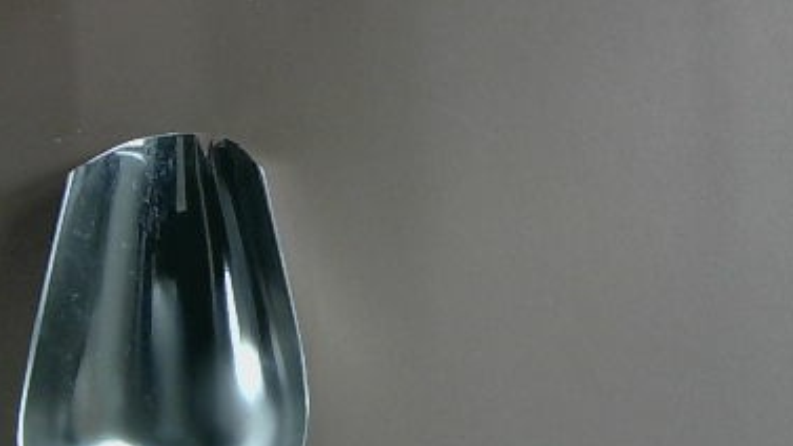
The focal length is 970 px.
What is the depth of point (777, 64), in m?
0.370
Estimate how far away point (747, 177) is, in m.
0.369
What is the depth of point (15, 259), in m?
0.360
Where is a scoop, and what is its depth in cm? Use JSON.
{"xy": [163, 398], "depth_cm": 33.5}
